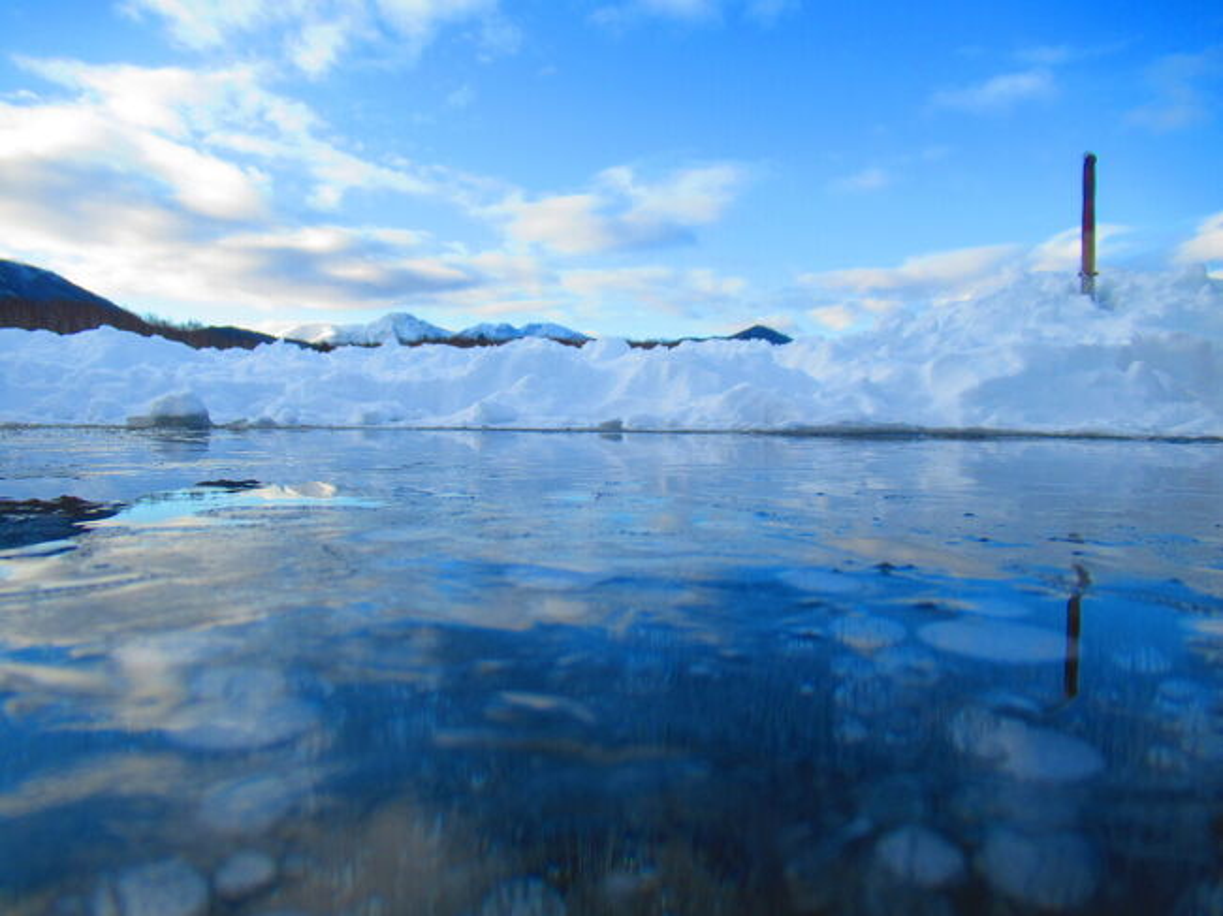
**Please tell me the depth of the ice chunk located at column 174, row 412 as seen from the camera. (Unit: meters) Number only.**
4.49

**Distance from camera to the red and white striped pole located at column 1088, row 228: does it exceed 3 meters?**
yes

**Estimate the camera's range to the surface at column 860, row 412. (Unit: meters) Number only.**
3.88

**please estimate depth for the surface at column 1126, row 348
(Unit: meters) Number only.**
3.98

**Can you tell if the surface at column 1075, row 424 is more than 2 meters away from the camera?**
yes

